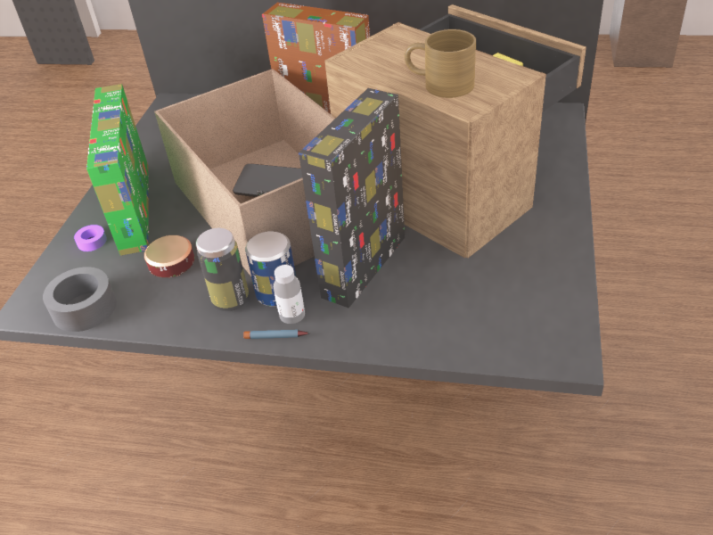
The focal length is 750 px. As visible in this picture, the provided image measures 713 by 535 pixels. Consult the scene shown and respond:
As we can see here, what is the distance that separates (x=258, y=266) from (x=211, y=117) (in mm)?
456

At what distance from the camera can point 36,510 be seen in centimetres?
180.5

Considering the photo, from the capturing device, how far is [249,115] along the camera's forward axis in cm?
156.5

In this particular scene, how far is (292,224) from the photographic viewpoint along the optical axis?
128.3 centimetres

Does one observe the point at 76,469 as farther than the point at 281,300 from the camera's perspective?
Yes

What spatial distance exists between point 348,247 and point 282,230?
15.3cm

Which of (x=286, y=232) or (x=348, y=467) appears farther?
(x=348, y=467)

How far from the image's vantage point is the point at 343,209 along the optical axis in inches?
44.41

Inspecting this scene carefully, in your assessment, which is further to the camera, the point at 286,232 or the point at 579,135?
the point at 579,135

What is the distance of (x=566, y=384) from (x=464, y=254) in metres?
0.309

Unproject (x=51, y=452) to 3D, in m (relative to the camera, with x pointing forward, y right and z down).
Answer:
(1.927, -0.786, 0.476)

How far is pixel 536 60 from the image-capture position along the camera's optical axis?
137.7 cm

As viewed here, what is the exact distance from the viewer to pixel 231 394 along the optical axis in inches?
79.57

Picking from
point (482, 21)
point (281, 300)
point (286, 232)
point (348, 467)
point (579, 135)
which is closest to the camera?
point (281, 300)

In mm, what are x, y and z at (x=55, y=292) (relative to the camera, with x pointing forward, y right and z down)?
(1276, -513, 43)

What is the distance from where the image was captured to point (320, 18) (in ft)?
4.738

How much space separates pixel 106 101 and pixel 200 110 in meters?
0.177

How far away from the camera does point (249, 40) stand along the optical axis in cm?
171.3

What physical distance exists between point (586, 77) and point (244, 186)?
2.554ft

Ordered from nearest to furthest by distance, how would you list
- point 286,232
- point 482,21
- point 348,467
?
point 286,232 → point 482,21 → point 348,467

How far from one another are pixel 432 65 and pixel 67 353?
150.5 centimetres

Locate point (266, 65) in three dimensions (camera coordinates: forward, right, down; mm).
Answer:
(1748, -209, -471)

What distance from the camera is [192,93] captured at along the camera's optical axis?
6.030 ft
